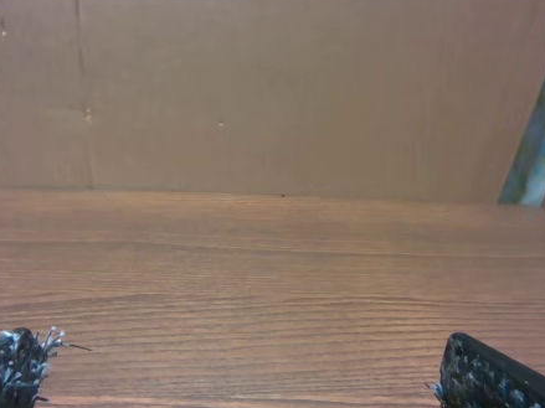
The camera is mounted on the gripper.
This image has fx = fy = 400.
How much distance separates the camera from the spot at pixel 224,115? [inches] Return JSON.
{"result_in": 23.0}
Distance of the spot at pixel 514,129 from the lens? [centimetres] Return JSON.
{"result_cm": 64.3}
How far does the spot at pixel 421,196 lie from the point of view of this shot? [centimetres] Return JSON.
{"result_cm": 67.4}
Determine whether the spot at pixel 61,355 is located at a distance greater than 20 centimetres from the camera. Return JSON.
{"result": true}
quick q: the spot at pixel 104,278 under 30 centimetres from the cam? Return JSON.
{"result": false}
